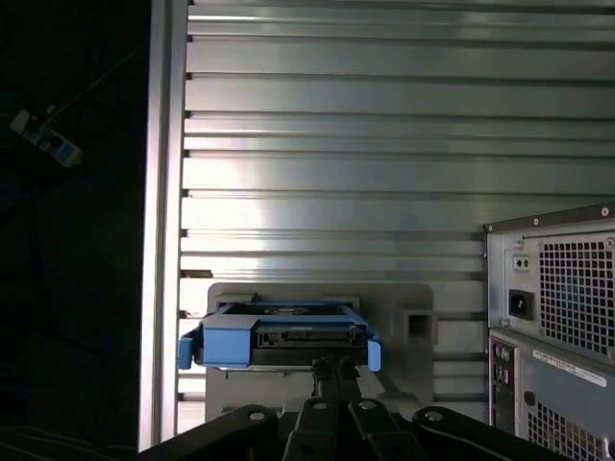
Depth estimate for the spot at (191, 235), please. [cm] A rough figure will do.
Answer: Around 38 cm
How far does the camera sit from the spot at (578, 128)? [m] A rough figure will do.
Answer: Around 0.39 m
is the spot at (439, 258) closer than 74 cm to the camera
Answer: Yes
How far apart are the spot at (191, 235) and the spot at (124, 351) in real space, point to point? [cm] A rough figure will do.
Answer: Around 99 cm
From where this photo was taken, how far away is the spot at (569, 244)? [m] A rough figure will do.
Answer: Around 0.28 m
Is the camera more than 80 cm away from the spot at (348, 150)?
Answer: No
